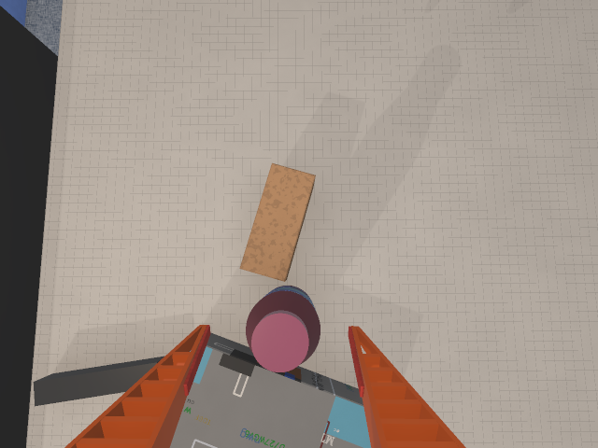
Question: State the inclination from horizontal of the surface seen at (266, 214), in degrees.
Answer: 0°

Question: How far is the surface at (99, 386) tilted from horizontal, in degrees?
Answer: 0°

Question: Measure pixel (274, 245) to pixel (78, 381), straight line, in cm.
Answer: 19 centimeters

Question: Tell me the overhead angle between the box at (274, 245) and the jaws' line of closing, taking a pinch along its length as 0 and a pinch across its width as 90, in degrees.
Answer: 74°

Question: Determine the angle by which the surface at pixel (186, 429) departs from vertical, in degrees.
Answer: 90°

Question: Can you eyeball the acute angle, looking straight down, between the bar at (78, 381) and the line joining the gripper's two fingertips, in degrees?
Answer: 9°

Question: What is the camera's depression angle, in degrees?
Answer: 83°

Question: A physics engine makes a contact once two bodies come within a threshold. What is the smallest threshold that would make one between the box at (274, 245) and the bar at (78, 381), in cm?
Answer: 10 centimeters

